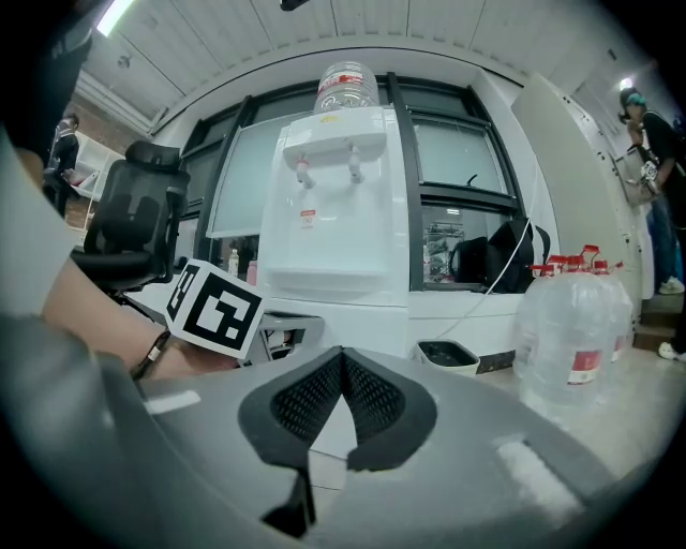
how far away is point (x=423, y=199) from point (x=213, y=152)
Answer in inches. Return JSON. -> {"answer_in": 86.1}
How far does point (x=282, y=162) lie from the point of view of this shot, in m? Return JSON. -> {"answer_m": 0.330}
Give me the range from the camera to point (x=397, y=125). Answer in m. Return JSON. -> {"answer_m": 0.272}
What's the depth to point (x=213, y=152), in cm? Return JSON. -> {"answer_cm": 129.2}
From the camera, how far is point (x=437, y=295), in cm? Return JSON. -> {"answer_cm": 68.8}
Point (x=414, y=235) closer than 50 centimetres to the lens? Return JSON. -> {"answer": false}
